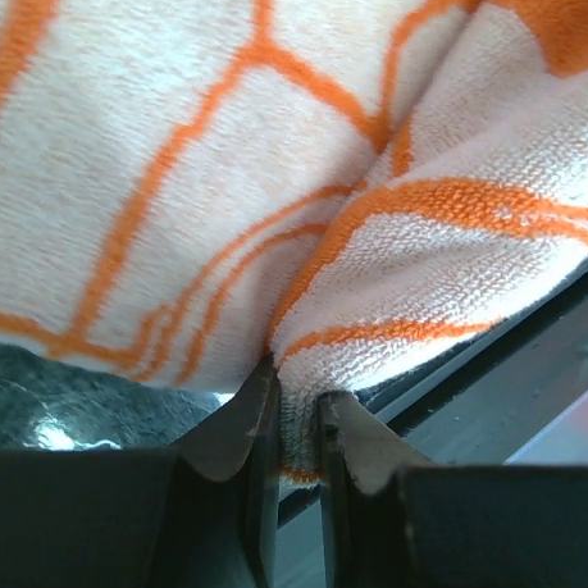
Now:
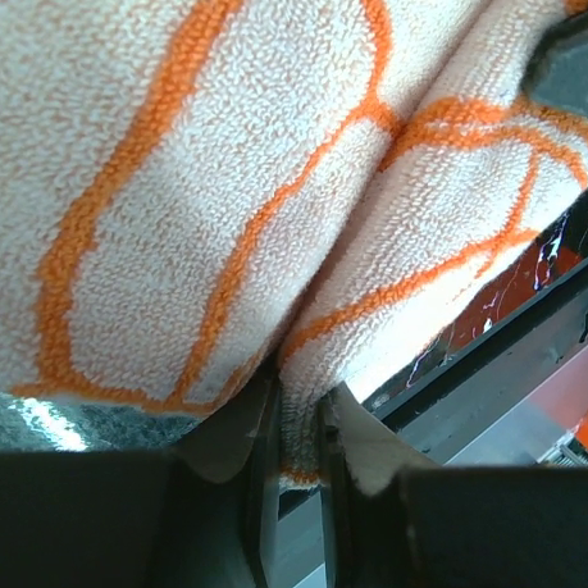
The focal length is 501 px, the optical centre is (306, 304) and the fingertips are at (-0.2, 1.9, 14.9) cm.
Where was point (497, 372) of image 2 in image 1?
[524, 368]
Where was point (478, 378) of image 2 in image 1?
[500, 373]
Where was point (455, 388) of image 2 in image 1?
[473, 384]
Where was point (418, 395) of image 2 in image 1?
[430, 393]
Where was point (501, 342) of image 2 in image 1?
[523, 333]
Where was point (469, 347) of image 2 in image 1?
[487, 341]
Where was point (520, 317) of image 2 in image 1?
[544, 307]
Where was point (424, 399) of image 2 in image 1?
[438, 396]
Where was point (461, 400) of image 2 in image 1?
[485, 400]
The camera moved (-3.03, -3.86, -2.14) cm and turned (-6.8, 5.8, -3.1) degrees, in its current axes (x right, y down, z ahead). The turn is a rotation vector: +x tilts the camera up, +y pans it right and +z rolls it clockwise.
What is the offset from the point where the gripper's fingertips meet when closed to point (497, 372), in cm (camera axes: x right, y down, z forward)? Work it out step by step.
In image 1: (524, 368)
Lens distortion: small
Corrected for the turn = (524, 368) rotated by (6.8, -5.8, 3.1) degrees = (462, 317)
Shift in y = 317 - 372 = -55 px
Pixels from centre = 317 - 304 = 13 px
Depth = (focal length × move down - pixels from centre × move ahead) / shift = (501 × (-3.86) - 13 × (-2.14)) / (-55) = (-1933.86 - (-27.82)) / (-55) = -1906.04 / (-55) = 34.7 cm
Right of the camera = (x - centre x) × depth / focal length = (497 - 306) × 34.7 / 501 = 13.2 cm
Down from the camera = (y - centre y) × depth / focal length = (372 - 304) × 34.7 / 501 = 4.7 cm
Offset = (right, down, depth) - fingertips = (13.2, 4.7, 34.7) - (-0.2, 1.9, 14.9) = (13.4, 2.8, 19.8) cm
Between the fingers? no
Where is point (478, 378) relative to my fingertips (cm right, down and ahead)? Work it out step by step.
In image 1: (500, 373)
Lens distortion: small
Corrected for the turn = (500, 373) rotated by (6.8, -5.8, 3.1) degrees = (440, 320)
Shift in y = 320 - 378 = -58 px
Pixels from centre = 320 - 304 = 16 px
Depth = (focal length × move down - pixels from centre × move ahead) / shift = (501 × (-3.86) - 16 × (-2.14)) / (-58) = (-1933.86 - (-34.24)) / (-58) = -1899.62 / (-58) = 32.8 cm
Right of the camera = (x - centre x) × depth / focal length = (478 - 306) × 32.8 / 501 = 11.3 cm
Down from the camera = (y - centre y) × depth / focal length = (378 - 304) × 32.8 / 501 = 4.8 cm
Offset = (right, down, depth) - fingertips = (11.3, 4.8, 32.8) - (-0.2, 1.9, 14.9) = (11.5, 2.9, 17.9) cm
Between the fingers? no
